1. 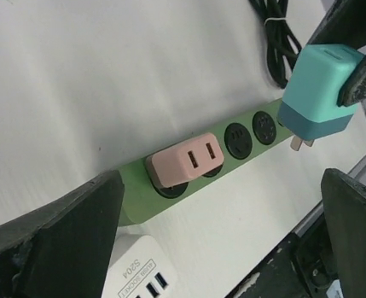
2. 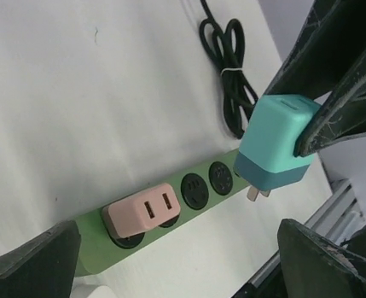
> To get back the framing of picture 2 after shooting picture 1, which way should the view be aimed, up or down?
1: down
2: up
2
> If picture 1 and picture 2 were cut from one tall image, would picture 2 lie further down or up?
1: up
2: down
1
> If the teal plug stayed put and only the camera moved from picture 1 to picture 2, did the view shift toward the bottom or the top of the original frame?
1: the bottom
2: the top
2
